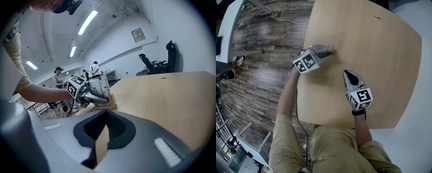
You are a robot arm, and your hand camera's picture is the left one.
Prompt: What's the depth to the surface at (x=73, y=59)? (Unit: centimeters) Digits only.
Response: 401.1

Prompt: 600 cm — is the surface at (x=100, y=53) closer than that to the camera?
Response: Yes.

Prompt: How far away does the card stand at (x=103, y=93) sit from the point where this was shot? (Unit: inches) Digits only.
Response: 8.7

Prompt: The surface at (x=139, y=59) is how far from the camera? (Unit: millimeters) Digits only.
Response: 1958

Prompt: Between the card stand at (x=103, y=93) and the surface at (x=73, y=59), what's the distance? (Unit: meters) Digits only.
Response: 5.414

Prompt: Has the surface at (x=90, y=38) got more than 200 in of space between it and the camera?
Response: No.

